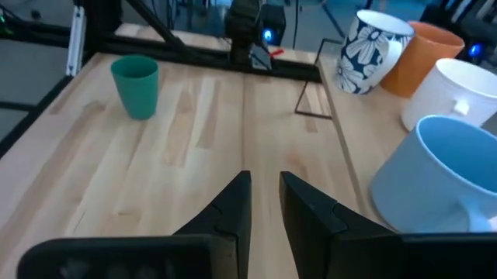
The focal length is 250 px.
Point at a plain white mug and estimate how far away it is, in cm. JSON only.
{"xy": [456, 92], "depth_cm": 28.4}
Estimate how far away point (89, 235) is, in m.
0.325
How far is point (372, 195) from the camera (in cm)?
25.5
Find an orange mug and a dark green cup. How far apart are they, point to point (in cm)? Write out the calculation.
Orange mug: at (436, 43), depth ≈ 35.1 cm
Dark green cup: at (135, 68), depth ≈ 46.8 cm
Difference in the image plane ≈ 47.3 cm
Depth difference = 46.8 - 35.1 = 11.7 cm
Total distance = √(difference in the image plane² + depth difference²) = √(47.3² + 11.7²) = 48.7 cm
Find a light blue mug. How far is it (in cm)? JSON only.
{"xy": [433, 185], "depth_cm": 18.5}
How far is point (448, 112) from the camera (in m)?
0.294
